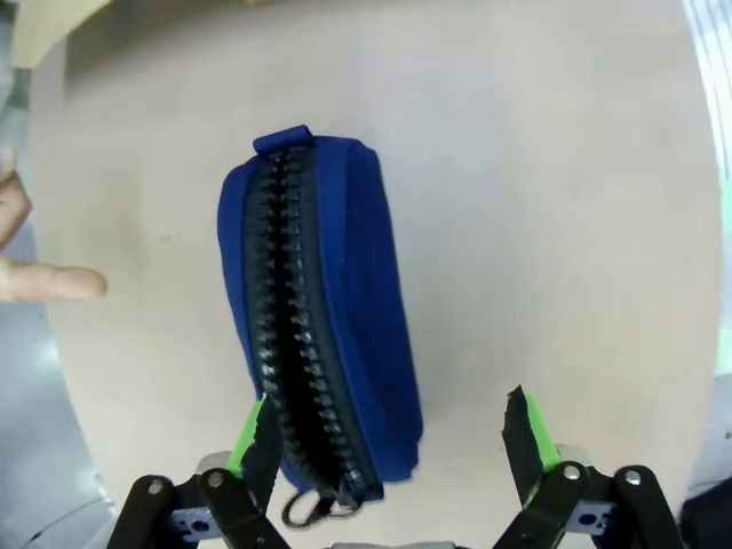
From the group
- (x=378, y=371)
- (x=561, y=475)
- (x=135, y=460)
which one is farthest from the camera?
(x=135, y=460)

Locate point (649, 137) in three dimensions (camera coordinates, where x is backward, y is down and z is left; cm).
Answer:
(-23.2, -10.0, -19.9)

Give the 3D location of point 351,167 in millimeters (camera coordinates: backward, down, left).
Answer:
(-196, -55, 7)

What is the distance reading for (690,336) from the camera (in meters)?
0.251

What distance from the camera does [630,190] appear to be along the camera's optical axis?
24.1 centimetres

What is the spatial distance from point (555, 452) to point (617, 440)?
245 mm

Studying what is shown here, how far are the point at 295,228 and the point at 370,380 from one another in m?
0.078

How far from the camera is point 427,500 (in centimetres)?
30.1

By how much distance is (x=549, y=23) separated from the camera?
8.97 inches

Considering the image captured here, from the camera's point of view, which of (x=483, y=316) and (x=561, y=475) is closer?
(x=561, y=475)

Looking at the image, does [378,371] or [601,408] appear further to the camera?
[601,408]

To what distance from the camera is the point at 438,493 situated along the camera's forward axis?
298 mm

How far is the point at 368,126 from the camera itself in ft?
0.844

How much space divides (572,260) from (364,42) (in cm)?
20.2

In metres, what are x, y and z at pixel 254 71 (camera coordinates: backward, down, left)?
(-0.259, -0.147, 0.079)

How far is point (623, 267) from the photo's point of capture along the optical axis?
0.251 meters

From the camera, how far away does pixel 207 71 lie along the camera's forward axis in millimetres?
263

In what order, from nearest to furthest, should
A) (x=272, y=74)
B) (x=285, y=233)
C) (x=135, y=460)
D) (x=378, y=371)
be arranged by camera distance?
(x=285, y=233) → (x=378, y=371) → (x=272, y=74) → (x=135, y=460)

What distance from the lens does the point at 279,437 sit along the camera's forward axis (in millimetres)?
130

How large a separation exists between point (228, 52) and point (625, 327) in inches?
13.76

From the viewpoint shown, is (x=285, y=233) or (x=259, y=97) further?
(x=259, y=97)

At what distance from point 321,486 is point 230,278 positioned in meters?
0.116

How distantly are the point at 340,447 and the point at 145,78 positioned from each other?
0.301 metres
